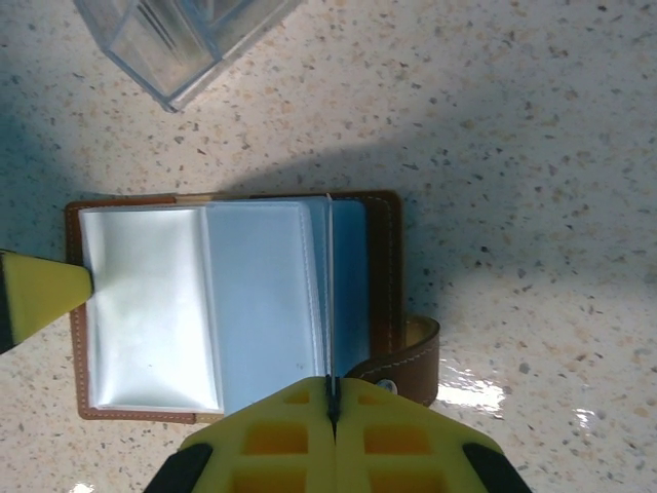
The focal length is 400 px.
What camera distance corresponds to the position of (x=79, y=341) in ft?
0.652

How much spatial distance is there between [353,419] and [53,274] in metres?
0.155

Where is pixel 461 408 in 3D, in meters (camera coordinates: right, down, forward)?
(0.049, 0.059, 0.149)

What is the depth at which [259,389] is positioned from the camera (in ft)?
0.469

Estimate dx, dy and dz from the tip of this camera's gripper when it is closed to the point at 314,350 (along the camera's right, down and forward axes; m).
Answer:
(-0.006, -0.003, 0.034)

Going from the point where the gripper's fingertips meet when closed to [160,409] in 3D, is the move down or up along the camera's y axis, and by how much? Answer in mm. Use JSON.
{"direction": "down", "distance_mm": 39}

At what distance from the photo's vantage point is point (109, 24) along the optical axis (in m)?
0.170

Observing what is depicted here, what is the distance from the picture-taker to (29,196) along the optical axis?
201mm

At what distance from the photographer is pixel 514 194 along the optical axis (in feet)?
0.433

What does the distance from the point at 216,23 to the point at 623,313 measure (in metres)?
0.177

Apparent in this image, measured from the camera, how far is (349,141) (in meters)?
0.146

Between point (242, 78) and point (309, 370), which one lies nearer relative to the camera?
point (309, 370)

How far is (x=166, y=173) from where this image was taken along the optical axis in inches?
6.81

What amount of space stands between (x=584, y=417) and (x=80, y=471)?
9.96 inches

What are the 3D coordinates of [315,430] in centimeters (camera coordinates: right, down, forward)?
(-0.2, 3.0, 6.7)

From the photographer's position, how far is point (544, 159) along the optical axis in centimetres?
12.7

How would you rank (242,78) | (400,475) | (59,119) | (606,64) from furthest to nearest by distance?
(59,119) → (242,78) → (606,64) → (400,475)

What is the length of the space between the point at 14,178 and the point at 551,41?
0.244 metres

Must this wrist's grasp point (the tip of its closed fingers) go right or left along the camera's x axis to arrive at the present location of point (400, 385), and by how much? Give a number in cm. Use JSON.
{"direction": "right", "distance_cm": 1.8}

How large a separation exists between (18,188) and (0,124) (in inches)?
1.27

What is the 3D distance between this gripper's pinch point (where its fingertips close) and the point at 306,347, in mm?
37

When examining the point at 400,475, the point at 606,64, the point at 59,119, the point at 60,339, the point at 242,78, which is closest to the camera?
the point at 400,475

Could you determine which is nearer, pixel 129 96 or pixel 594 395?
pixel 594 395

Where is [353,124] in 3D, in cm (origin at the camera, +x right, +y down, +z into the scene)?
(0.9, -4.5, 14.5)

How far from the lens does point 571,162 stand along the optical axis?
125mm

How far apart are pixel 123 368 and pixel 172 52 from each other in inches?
5.54
